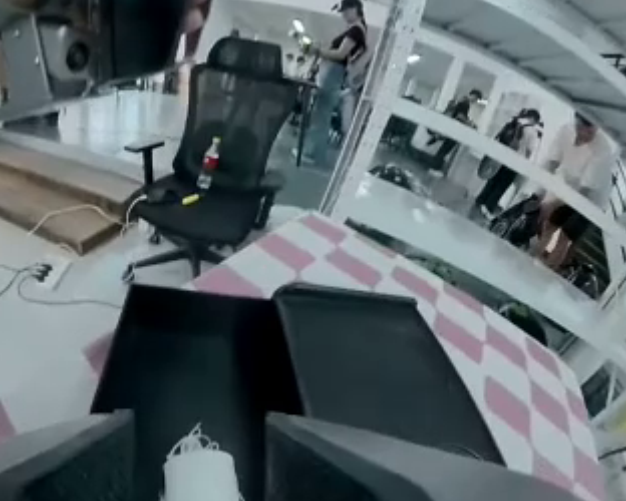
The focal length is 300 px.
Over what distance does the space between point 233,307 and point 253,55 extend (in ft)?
4.518

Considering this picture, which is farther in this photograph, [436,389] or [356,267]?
[356,267]

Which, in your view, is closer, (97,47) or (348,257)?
(97,47)

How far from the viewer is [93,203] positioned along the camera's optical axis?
4.321ft

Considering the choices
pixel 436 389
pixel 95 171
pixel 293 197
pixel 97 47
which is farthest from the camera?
pixel 293 197

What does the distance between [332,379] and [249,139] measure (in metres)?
1.269

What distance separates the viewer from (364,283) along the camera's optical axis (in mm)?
453

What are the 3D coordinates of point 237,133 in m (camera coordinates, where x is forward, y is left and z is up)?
(1.273, 0.303, 0.521)

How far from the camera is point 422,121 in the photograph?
957mm

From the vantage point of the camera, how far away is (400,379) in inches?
8.68

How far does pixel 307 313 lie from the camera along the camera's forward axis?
234 mm

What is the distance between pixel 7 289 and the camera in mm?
798

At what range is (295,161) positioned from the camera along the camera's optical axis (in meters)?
2.823

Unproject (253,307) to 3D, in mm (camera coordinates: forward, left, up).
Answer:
(233, 44, -45)

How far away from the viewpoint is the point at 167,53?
0.479 feet

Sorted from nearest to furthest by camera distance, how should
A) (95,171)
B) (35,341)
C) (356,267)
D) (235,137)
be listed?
(356,267)
(35,341)
(235,137)
(95,171)

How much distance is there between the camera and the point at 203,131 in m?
1.247

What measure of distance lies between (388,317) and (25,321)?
1218 millimetres

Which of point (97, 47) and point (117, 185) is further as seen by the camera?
point (117, 185)

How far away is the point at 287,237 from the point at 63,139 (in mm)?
2203

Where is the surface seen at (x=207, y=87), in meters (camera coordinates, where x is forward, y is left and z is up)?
(1.200, 0.414, 0.732)

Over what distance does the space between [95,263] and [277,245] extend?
1138 millimetres
